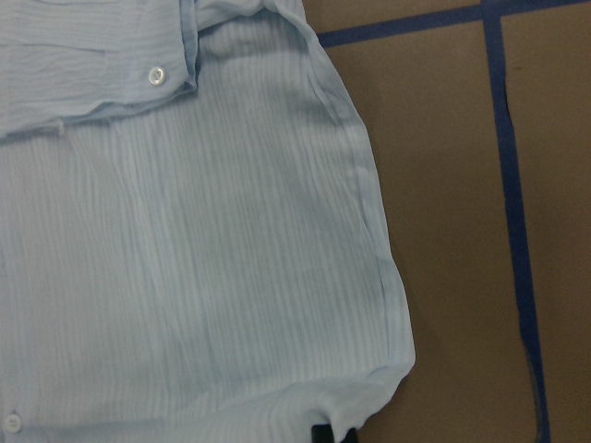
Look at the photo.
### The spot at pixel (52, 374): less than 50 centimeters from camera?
yes

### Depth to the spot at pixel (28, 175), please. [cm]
Depth: 30.6 centimeters.

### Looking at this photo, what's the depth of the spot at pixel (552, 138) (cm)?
Roughly 24.6 centimeters from the viewpoint.

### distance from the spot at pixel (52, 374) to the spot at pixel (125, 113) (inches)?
Looks like 7.3 inches.

